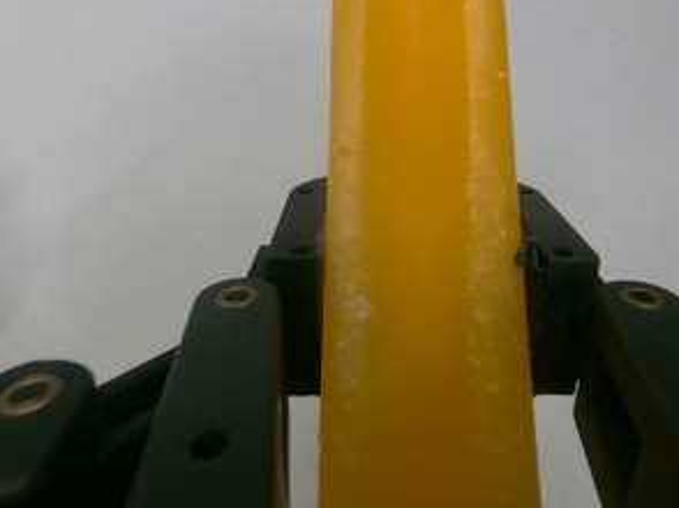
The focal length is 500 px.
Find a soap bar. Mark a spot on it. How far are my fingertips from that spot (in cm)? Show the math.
Where the fingertips would meet: at (401, 209), depth ≈ 10.8 cm
Soap bar: at (428, 423), depth ≈ 7.3 cm
Forward = object depth − fingertip depth = 7.3 − 10.8 = -3.5 cm
Right of the fingertips ≈ 0.3 cm
Down from the fingertips ≈ 3.3 cm
Distance = √(forward² + right² + down²) = √((-3.5)² + 0.3² + 3.3²) = 4.8 cm
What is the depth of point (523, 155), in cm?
23.5
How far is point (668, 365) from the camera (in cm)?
6.1
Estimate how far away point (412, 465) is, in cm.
7.2
